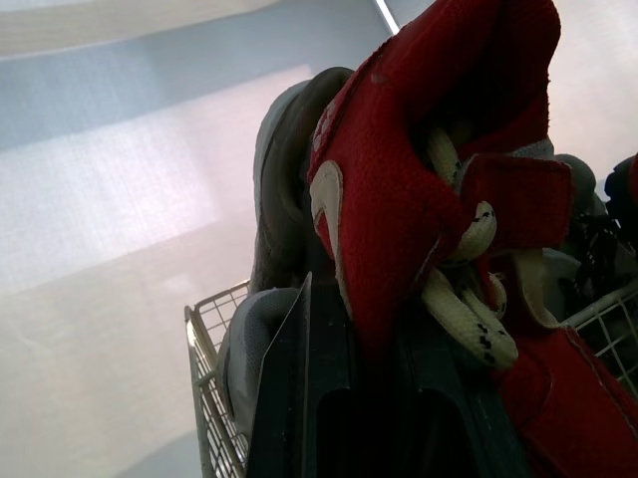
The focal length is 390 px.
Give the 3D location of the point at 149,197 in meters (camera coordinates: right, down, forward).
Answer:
(-0.289, -0.068, 0.661)

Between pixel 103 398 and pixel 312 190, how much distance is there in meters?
0.644

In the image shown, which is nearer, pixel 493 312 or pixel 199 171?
pixel 493 312

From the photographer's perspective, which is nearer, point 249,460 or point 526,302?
point 249,460

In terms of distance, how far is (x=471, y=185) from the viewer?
7.3cm

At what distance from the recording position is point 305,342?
64mm

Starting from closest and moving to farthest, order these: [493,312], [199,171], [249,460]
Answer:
[249,460], [493,312], [199,171]

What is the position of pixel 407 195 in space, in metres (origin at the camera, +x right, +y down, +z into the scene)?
(0.014, -0.007, 0.062)

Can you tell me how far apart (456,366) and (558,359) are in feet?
0.146

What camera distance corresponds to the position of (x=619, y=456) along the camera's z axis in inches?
3.19

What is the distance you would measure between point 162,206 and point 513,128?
0.658 meters

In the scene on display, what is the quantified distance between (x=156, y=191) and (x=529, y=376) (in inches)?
26.63

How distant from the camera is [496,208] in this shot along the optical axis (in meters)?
0.079

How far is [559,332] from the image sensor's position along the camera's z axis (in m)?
0.096

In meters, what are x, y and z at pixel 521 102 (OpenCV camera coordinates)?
(0.043, -0.029, 0.083)

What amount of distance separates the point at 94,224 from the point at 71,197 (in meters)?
0.057

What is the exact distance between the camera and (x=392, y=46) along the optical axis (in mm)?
75

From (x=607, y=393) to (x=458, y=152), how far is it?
68 millimetres

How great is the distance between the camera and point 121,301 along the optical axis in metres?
0.619

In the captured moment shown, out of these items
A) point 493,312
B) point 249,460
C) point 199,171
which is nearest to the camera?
point 249,460

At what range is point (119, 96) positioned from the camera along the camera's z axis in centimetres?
67.1

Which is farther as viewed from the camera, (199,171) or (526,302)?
(199,171)

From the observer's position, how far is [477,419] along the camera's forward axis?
5.7 cm
